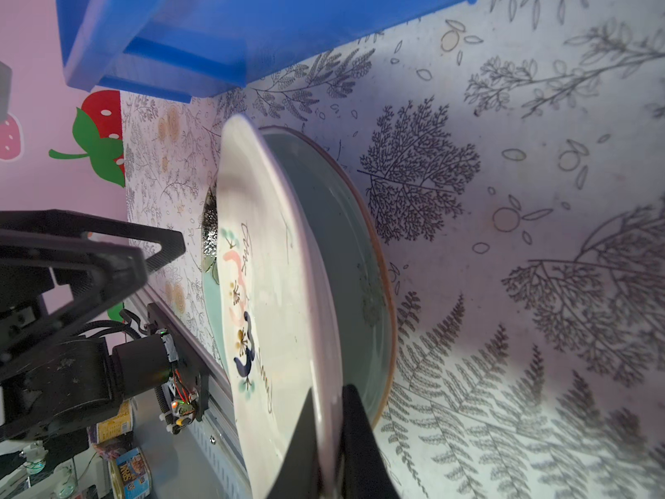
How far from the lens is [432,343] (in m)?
0.135

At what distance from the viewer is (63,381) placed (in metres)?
0.292

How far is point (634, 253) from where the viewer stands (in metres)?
0.086

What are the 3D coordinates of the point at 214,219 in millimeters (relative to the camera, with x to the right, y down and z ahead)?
(-98, -24, 234)

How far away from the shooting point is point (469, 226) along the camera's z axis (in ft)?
0.386

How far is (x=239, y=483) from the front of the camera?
11.47 inches

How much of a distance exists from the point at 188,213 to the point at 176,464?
38.6 cm

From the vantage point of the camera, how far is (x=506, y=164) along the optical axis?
0.348ft

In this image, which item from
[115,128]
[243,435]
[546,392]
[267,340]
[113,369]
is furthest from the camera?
[115,128]

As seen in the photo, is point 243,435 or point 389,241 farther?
point 243,435

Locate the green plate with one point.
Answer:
[341,241]

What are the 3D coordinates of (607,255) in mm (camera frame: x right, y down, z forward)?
(89, 2, 90)

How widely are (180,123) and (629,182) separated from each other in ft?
1.194

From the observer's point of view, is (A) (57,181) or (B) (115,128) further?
(B) (115,128)

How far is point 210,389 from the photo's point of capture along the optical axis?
0.328 m

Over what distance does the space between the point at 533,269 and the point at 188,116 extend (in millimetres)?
328

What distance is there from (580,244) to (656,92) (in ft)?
0.146

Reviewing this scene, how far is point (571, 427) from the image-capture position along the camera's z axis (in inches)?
4.01
